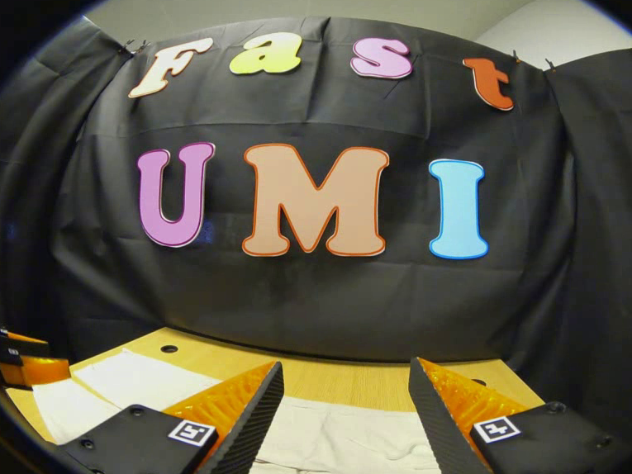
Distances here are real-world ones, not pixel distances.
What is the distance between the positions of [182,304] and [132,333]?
24.6cm

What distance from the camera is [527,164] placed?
56.0cm

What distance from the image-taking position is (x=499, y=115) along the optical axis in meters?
0.582

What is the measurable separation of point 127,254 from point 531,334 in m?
1.177

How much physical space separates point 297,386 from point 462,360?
0.447 meters

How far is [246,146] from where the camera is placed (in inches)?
22.89

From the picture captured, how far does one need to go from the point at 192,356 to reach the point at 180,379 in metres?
0.111

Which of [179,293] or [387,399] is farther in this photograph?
[179,293]

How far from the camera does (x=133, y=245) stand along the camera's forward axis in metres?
0.605

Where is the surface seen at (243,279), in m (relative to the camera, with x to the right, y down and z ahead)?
(-0.174, 0.112, 0.604)

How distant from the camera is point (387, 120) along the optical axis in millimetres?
578

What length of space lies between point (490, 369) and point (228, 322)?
0.715 meters

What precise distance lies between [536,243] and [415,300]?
0.395 meters

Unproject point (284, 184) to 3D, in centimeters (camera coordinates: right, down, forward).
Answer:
(-7.1, -13.1, 57.2)

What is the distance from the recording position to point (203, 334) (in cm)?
66.2

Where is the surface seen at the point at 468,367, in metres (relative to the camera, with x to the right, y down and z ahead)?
(0.396, 0.390, 0.532)

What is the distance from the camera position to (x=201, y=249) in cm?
60.1

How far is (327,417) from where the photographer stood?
14.87 inches

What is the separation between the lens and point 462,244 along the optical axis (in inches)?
21.69
